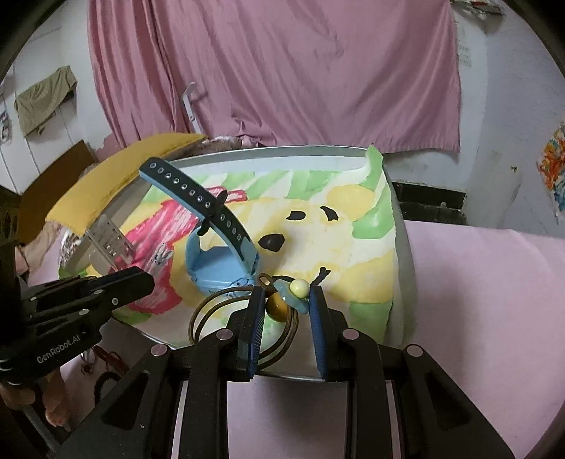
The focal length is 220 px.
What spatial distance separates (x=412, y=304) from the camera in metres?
0.100

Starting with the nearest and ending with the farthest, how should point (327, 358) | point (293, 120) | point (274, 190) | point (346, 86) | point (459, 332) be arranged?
point (327, 358)
point (459, 332)
point (274, 190)
point (346, 86)
point (293, 120)

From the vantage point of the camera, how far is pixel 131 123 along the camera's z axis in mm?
1258

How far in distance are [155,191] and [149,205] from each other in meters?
0.033

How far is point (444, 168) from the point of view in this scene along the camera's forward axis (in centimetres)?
101.2

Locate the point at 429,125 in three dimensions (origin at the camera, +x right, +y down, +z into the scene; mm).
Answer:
(767, -596, 837)

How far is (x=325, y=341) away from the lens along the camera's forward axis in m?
0.074

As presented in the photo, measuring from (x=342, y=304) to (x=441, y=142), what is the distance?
1.258m

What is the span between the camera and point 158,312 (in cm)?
14.0

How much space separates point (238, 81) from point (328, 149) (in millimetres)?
1105

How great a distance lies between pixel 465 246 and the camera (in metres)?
0.144

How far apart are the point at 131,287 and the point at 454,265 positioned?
0.799ft

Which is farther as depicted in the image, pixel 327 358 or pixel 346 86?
pixel 346 86

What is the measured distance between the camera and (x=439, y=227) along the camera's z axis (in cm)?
16.4

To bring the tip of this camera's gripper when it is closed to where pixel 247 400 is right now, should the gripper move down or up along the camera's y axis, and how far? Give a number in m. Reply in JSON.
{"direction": "down", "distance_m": 0.057}

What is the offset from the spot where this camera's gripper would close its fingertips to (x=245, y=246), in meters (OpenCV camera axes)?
(-0.025, -0.031, 0.006)

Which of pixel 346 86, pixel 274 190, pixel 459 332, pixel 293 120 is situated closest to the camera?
pixel 459 332

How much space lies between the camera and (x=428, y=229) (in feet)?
0.542

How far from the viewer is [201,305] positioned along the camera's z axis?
0.137m

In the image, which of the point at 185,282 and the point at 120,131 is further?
the point at 120,131

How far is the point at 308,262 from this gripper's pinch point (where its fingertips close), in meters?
0.040

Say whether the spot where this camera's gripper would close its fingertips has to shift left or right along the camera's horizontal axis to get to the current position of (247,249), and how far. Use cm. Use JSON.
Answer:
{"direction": "left", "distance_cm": 2.4}

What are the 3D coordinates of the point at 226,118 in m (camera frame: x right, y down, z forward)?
(-0.350, -0.733, 1.153)

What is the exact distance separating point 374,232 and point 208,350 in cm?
14.8

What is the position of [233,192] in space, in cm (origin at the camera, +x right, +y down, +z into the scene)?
(-6.0, -5.4, 25.1)

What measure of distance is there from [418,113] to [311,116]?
58.6cm

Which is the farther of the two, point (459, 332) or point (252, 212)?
point (252, 212)
